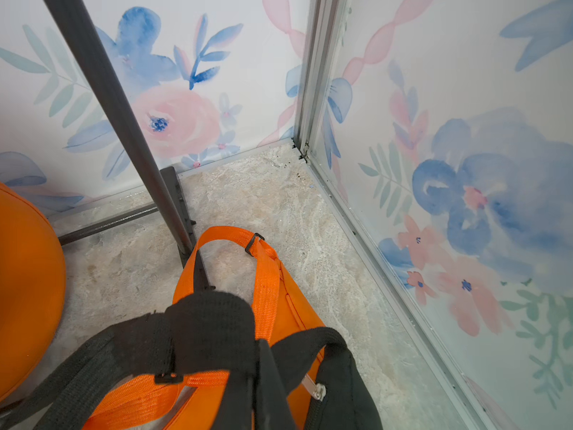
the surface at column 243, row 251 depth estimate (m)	0.357
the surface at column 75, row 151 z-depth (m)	0.316
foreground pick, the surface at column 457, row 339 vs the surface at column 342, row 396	surface at column 342, row 396
